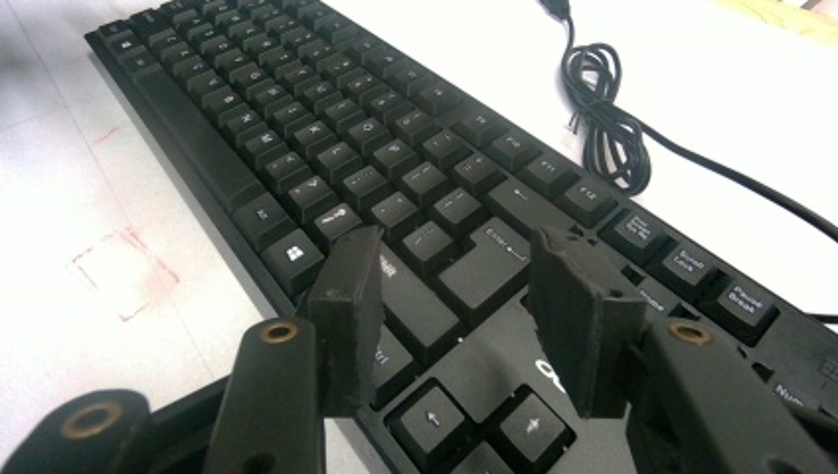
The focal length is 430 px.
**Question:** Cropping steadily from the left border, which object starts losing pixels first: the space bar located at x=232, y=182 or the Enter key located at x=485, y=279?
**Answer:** the space bar

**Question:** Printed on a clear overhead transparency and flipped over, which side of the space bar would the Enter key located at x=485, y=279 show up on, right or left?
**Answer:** left

